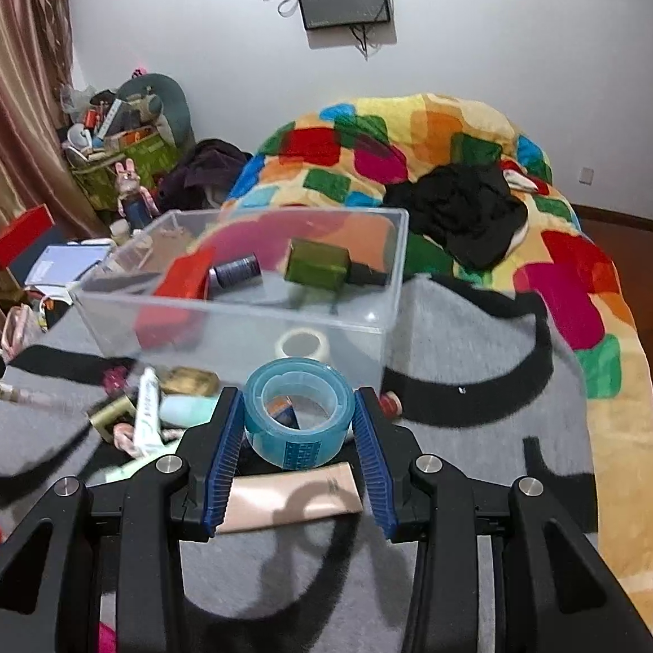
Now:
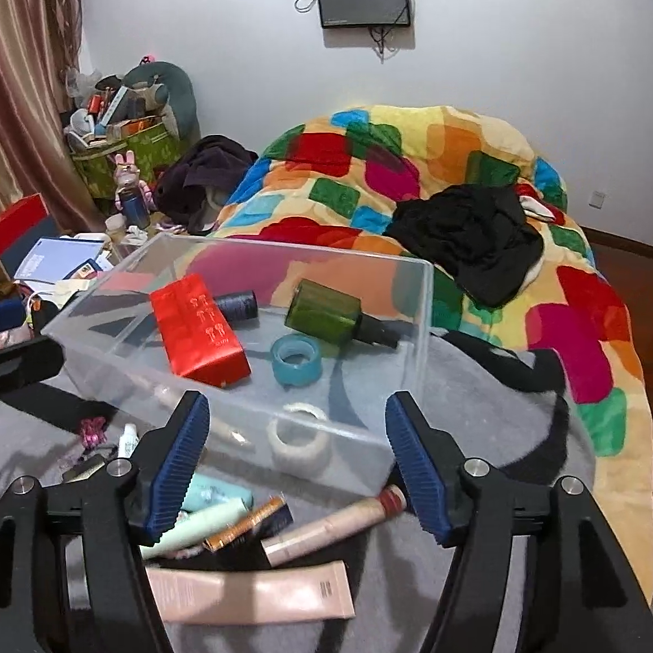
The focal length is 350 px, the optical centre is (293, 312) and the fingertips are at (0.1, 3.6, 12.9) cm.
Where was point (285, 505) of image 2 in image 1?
[290, 406]
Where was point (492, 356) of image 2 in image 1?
[473, 290]
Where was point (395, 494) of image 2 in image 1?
[391, 399]
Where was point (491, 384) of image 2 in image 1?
[473, 311]
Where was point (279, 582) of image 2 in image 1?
[289, 484]
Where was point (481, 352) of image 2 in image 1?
[463, 288]
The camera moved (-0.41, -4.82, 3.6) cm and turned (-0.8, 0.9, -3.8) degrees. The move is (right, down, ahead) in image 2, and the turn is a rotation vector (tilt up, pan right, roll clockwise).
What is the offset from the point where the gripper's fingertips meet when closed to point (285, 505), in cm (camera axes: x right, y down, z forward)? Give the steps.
Match in image 1: (290, 406)
Lens distortion: too large to triangulate
Depth ≈ 16.3 cm
Right of the camera ≈ -0.4 cm
Down from the camera ≈ 10.1 cm
Offset = (right, down, depth) - fingertips = (-0.4, 10.1, 16.3) - (0.1, 3.6, 12.9) = (-0.5, 6.5, 3.4) cm
Between the fingers? no
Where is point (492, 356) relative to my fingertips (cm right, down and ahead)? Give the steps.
Match in image 1: (473, 290)
Lens distortion: too large to triangulate
Depth ≈ 24.3 cm
Right of the camera ≈ 15.7 cm
Down from the camera ≈ 3.5 cm
Offset = (right, down, depth) - fingertips = (15.7, 3.5, 24.3) - (0.1, 3.6, 12.9) = (15.6, -0.1, 11.4) cm
Between the fingers? no
